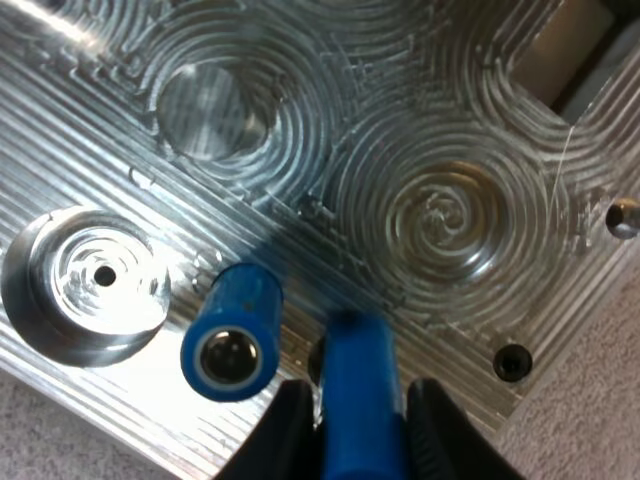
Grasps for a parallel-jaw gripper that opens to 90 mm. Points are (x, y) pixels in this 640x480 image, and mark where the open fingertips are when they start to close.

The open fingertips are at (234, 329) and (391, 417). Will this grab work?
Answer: No

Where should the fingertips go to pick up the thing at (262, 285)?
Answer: [[157, 290], [328, 335]]

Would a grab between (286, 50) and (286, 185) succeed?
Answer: No

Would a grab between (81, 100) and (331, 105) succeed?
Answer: Yes

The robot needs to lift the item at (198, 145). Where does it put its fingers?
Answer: [[212, 187], [223, 44]]

